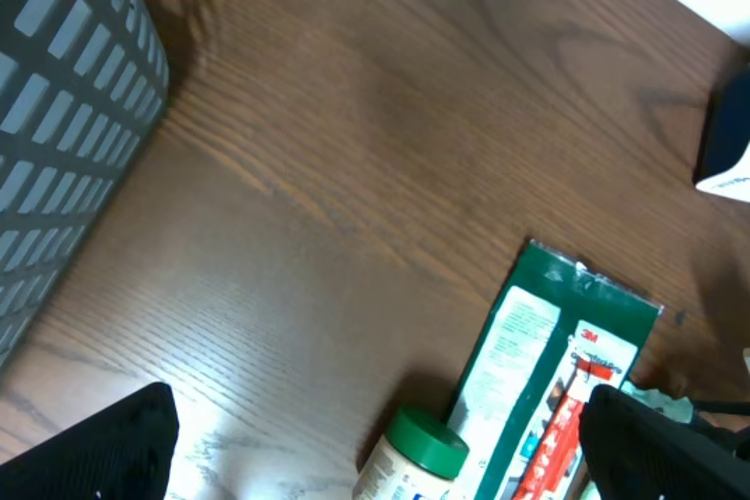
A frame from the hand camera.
Looking at this frame, how far are the fingertips from the jar at (414, 465)? Use inches.
Answer:
10.9
How far to the side of the end effector does the round green plastic lid at (420, 437) lie? Use inches. Positive means right.
Answer:
1.4
How far does the hand need to go straight ahead to be even with the round green plastic lid at (420, 437)? Use inches.
Answer:
6.8
From the gripper's perspective, how far above or below its aim is the round green plastic lid at (420, 437)? Use inches. Positive means down.
Answer:
8.1
